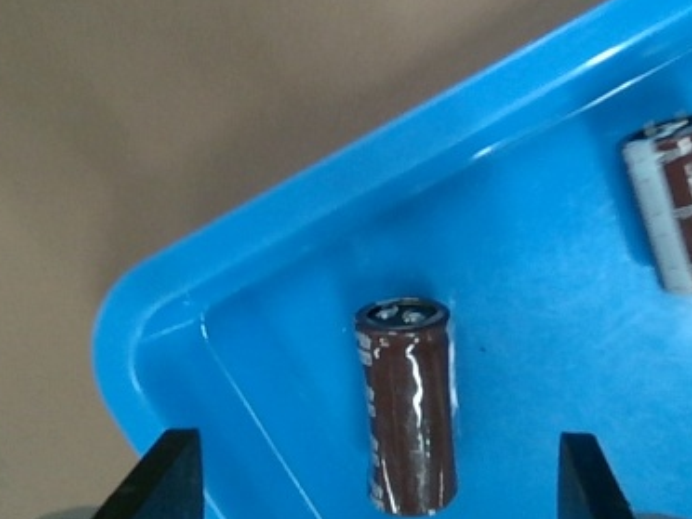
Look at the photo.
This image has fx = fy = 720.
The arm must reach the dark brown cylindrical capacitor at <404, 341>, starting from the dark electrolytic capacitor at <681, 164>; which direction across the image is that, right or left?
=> left
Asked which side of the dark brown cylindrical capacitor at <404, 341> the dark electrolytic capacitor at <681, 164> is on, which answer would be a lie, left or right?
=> left
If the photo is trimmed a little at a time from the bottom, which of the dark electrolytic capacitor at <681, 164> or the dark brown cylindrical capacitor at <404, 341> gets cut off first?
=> the dark brown cylindrical capacitor
